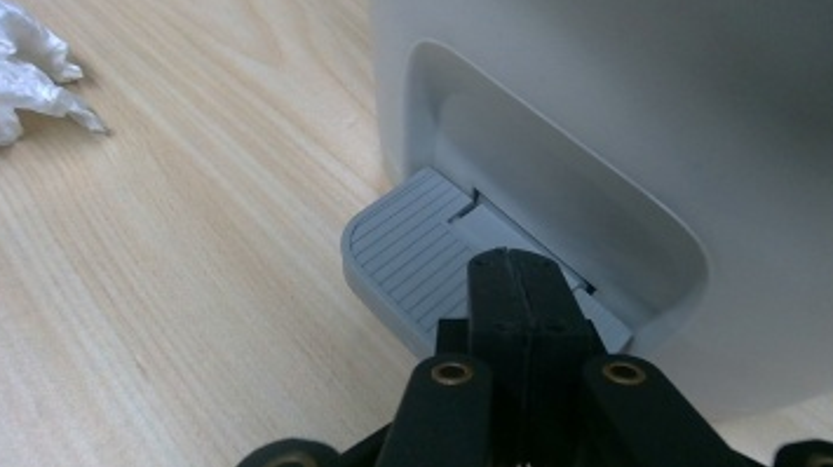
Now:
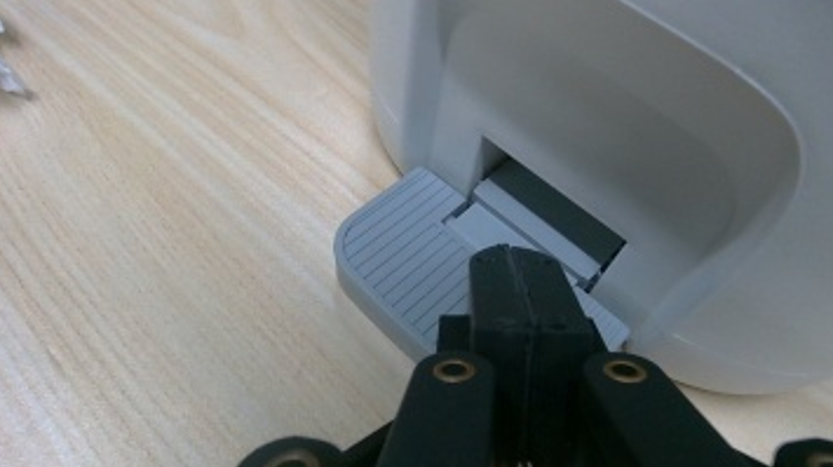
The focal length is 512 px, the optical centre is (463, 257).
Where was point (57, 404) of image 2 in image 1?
[144, 403]
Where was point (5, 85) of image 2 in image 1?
[90, 126]
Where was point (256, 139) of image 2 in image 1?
[295, 167]
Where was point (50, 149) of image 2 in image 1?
[126, 181]
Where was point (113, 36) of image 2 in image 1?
[172, 70]
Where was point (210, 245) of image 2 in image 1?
[257, 267]
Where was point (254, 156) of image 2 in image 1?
[293, 183]
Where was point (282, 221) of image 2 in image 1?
[317, 245]
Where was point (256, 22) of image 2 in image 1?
[294, 49]
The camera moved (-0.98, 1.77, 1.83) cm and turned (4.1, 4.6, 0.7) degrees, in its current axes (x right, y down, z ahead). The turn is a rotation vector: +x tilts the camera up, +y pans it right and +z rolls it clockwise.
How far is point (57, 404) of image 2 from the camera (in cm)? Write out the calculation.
Same point in image 1: (144, 403)
Lens distortion: small
Without the rotation = (144, 403) rotated by (-4.1, -4.6, -0.7) degrees = (77, 458)
Shift in y = 458 − 404 = 54 px
Pixels from centre = 458 − 257 = 201 px
Depth = (focal length × move down − pixels from centre × move ahead) ÷ shift = (512 × 1.77 − 201 × 1.83) ÷ 54 = (906.24 − 367.83) ÷ 54 = 538.41 ÷ 54 = 10.0 cm
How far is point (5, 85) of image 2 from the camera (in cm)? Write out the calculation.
Same point in image 1: (90, 126)
Lens distortion: small
Without the rotation = (90, 126) rotated by (-4.1, -4.6, -0.7) degrees = (28, 162)
Shift in y = 162 − 85 = 77 px
Pixels from centre = 162 − 257 = -95 px
Depth = (focal length × move down − pixels from centre × move ahead) ÷ shift = (512 × 1.77 − (-95) × 1.83) ÷ 77 = (906.24 − (-173.85)) ÷ 77 = 1080.09 ÷ 77 = 14.0 cm
